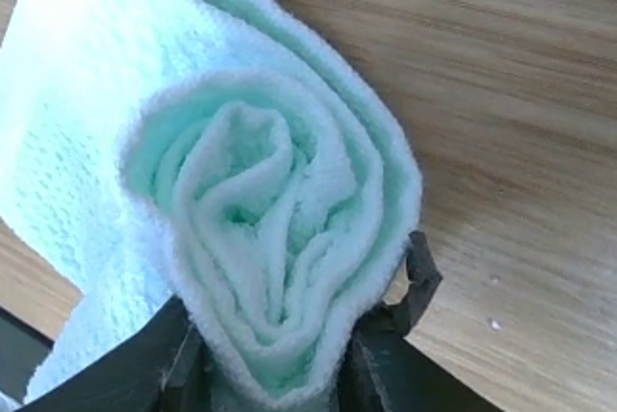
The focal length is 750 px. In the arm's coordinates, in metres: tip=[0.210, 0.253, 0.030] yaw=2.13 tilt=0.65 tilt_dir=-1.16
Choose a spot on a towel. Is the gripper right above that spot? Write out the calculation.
Towel: pixel (177, 142)
Where the gripper would land: (329, 229)
Error right in the picture ≈ -0.013 m
Error up in the picture ≈ 0.035 m
Picture right, in the arm's axes = (cos(yaw), sin(yaw)) = (cos(2.13), sin(2.13)) = (-0.531, 0.848)
Picture up, in the arm's axes = (-sin(yaw), cos(yaw)) = (-0.848, -0.531)
Move = error right × picture right + error up × picture up = -0.013 × (-0.531, 0.848) + 0.035 × (-0.848, -0.531) = (-0.023, -0.030) m
New position = tip + move = (0.210, 0.253) + (-0.023, -0.030) = (0.187, 0.223) m
Length of the move = √((-0.023)² + (-0.030)²) = 0.038 m
Lined up (within 0.02 m)? 0.038 ≥ 0.02, so no
